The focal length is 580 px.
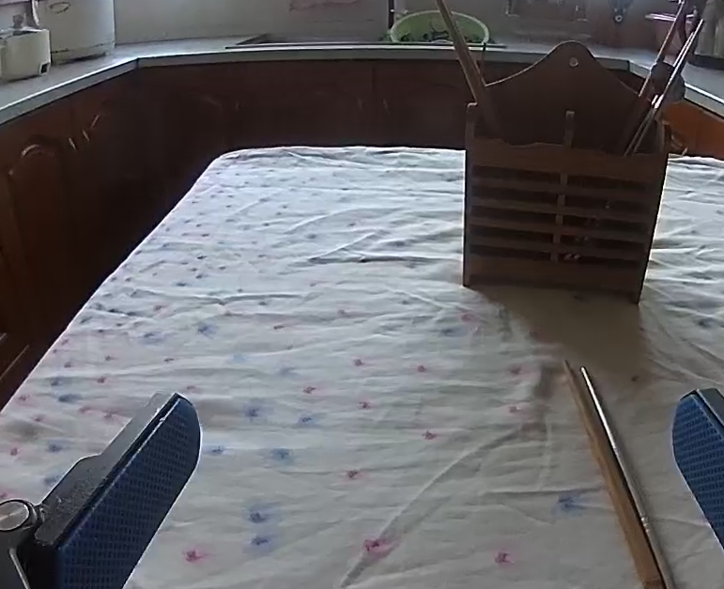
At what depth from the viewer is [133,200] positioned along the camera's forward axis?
1647 mm

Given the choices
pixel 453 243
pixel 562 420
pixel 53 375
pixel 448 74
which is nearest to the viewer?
pixel 562 420

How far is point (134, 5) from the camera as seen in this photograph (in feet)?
6.55

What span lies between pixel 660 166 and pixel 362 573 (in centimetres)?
32.3

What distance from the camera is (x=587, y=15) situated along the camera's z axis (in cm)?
167.8

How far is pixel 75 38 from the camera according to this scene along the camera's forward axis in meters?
1.53

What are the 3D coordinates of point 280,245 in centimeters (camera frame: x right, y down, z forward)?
(-7.3, -4.3, 51.4)

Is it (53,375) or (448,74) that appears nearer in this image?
(53,375)

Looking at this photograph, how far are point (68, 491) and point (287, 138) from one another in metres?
1.61

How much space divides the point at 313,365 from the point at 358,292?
94 millimetres

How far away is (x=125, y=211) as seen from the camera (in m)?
1.59

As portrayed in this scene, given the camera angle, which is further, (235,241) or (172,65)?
(172,65)

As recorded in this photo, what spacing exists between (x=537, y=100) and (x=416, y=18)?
1.48 meters

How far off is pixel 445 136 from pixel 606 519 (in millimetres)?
1433

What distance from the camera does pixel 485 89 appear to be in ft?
1.34

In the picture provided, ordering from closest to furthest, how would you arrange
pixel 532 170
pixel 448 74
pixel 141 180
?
1. pixel 532 170
2. pixel 448 74
3. pixel 141 180

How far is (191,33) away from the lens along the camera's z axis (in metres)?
2.02

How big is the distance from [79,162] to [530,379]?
133.5cm

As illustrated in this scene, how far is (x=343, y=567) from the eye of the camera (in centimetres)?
23.4

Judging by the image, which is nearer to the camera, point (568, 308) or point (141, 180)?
point (568, 308)

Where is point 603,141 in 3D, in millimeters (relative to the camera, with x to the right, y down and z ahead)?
(189, -119, 417)

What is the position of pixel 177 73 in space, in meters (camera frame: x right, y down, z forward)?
(-0.547, -0.618, 1.534)

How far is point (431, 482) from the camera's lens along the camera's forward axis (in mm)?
276
